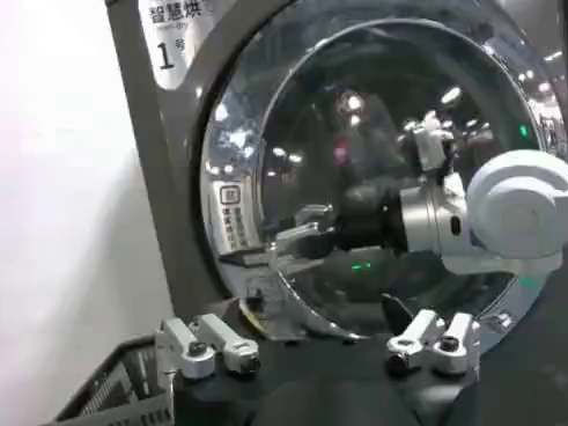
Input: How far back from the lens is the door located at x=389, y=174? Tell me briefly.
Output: The depth is 54.0 cm.
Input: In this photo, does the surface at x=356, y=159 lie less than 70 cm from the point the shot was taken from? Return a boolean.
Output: True
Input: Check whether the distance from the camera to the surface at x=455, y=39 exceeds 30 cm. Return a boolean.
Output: True
